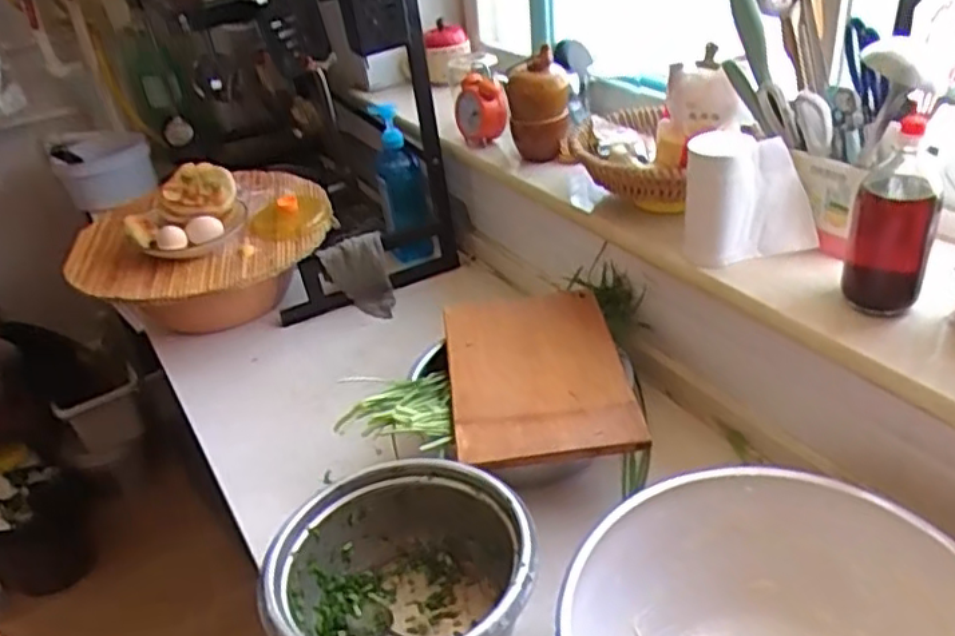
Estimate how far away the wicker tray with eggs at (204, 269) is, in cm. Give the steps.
Endpoints: (64, 276), (331, 205)
Physical size: about 43.4 cm
Apparent size = sqrt((331 - 64)^2 + (276 - 205)^2) = 276 px
Focal length: about 790 px
Distance = focal length * physical size / apparent size = 790 * 43.4 / 276 = 124.2 cm
